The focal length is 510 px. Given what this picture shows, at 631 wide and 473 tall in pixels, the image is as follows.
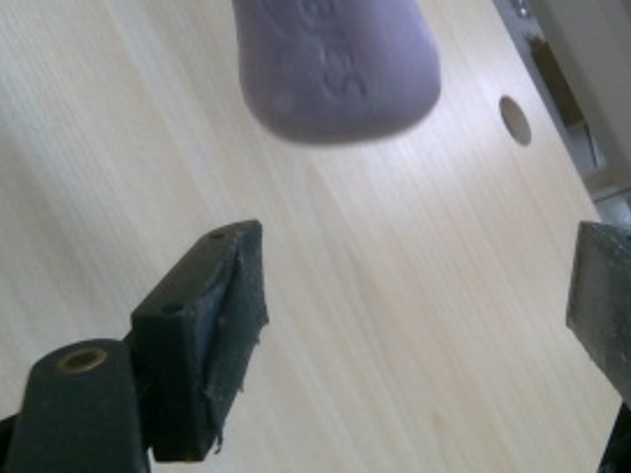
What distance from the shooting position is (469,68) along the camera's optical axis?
0.411 meters

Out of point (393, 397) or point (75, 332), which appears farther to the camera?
point (393, 397)

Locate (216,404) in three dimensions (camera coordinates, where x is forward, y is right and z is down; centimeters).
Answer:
(7.7, -1.4, 2.5)

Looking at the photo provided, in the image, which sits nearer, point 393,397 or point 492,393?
point 393,397

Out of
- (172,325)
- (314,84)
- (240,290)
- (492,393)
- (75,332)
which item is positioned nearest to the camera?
(172,325)

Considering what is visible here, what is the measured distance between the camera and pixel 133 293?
19.2 cm

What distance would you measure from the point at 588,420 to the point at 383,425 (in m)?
0.214

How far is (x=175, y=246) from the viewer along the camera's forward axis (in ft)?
0.678

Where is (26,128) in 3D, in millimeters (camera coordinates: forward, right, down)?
(186, -100, -38)

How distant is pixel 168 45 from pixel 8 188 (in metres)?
0.097

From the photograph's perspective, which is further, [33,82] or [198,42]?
[198,42]

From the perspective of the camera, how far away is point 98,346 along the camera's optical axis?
7.0 centimetres

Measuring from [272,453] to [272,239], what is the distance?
9.0 cm

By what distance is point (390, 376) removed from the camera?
0.255 metres

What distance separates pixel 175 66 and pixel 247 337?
0.175m

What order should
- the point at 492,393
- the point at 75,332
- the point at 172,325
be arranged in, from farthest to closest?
1. the point at 492,393
2. the point at 75,332
3. the point at 172,325

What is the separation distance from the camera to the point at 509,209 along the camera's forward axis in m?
0.381

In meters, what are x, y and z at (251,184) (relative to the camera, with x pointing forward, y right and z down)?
(0.238, -0.029, -0.024)

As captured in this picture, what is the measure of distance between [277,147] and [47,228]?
0.111m

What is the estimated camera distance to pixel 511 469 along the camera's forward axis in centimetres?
29.2

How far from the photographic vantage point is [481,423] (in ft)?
0.944

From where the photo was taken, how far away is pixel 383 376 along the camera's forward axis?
25.3 cm

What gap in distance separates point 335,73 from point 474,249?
0.253 m
